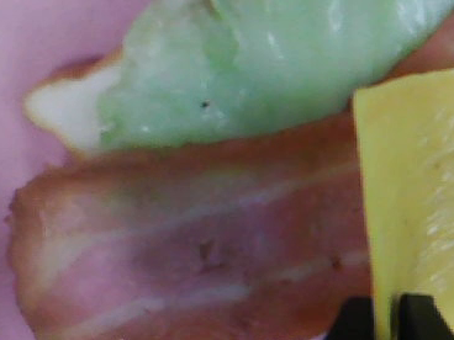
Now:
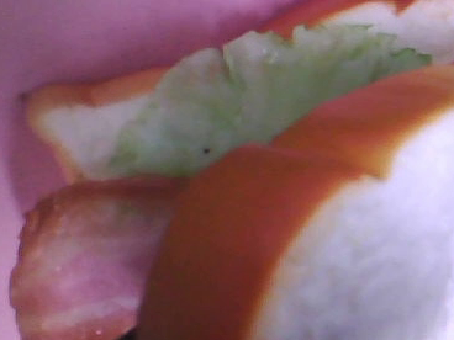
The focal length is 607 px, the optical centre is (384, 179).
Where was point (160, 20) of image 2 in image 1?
out of view
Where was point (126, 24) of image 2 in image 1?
out of view
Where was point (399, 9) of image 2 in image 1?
out of view
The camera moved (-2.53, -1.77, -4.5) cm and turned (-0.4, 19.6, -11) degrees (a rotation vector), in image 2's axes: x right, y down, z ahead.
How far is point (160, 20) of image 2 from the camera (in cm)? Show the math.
Same point in image 1: out of view, so can't triangulate
Estimated depth ≈ 15.0 cm
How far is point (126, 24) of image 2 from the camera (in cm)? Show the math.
Same point in image 1: out of view, so can't triangulate
Estimated depth ≈ 14.6 cm
